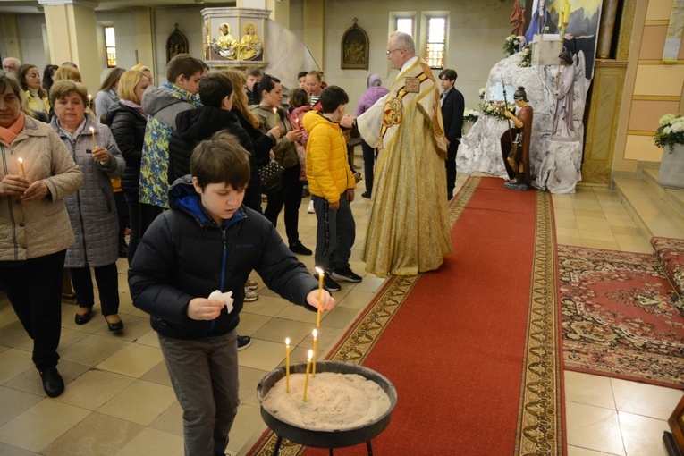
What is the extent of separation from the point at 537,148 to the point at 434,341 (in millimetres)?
6692

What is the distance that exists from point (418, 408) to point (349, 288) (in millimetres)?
1845

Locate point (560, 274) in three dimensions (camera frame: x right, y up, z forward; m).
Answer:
(1.98, -0.43, 4.93)

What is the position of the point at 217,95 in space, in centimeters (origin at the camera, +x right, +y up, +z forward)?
(-69, 74, 303)

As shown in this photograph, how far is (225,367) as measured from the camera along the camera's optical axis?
2043 millimetres

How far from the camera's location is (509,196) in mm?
8438

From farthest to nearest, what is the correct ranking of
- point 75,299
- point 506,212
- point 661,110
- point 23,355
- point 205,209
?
point 661,110 → point 506,212 → point 75,299 → point 23,355 → point 205,209

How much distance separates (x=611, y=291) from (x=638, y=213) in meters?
2.85

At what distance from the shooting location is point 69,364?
3.21m

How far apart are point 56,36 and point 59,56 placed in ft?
1.67

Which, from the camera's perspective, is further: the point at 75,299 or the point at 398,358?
the point at 75,299

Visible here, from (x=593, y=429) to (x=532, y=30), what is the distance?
939cm

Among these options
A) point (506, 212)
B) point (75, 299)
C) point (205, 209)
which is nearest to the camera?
point (205, 209)

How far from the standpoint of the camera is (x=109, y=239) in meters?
3.47

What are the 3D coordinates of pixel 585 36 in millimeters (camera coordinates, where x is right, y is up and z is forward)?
(4078, 3216, 9125)

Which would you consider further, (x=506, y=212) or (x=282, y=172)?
(x=506, y=212)

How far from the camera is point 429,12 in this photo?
47.9ft

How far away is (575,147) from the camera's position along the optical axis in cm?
886

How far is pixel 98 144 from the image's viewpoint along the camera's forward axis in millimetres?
3371

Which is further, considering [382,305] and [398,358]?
[382,305]

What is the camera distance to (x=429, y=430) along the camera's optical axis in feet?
8.56

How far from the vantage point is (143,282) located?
5.97ft

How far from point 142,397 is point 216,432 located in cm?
91
